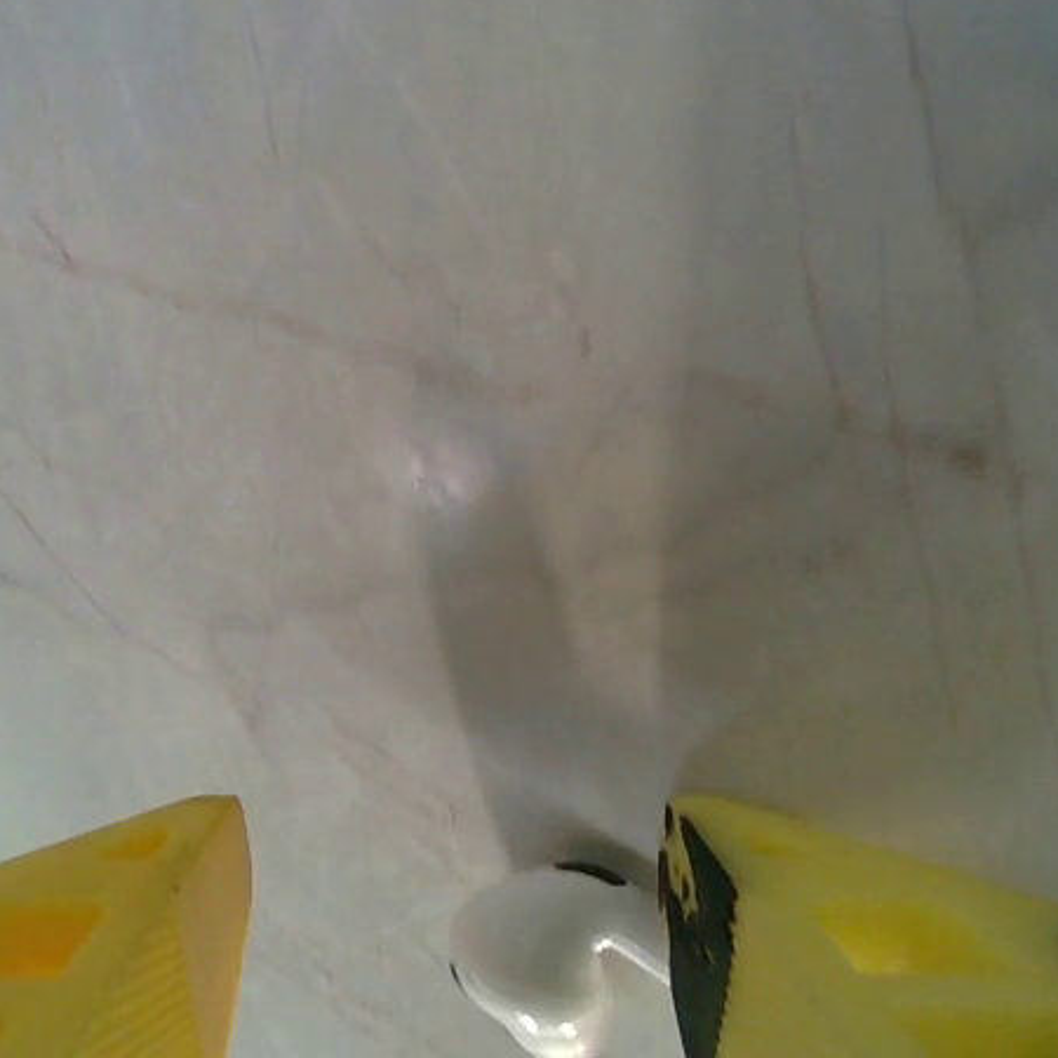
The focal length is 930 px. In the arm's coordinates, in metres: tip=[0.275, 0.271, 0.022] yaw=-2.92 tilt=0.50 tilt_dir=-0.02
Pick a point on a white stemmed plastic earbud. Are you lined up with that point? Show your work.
White stemmed plastic earbud: pixel (530, 939)
Spot straight below the gripper: (503, 779)
Error right in the picture ≈ 0.006 m
Error up in the picture ≈ -0.016 m
Picture right, in the arm's axes = (cos(yaw), sin(yaw)) = (cos(-2.92), sin(-2.92)) = (-0.976, -0.220)
Picture up, in the arm's axes = (-sin(yaw), cos(yaw)) = (0.220, -0.976)
Move = error right * picture right + error up * picture up = 0.006 * (-0.976, -0.220) + (-0.016) * (0.220, -0.976) = (-0.009, 0.014) m
Target = tip + move = (0.275, 0.271) + (-0.009, 0.014) = (0.266, 0.285) m
Distance to move = sqrt((-0.009)^2 + 0.014^2) = 0.017 m
Lined up (within 0.02 m)? 0.017 < 0.02, so yes
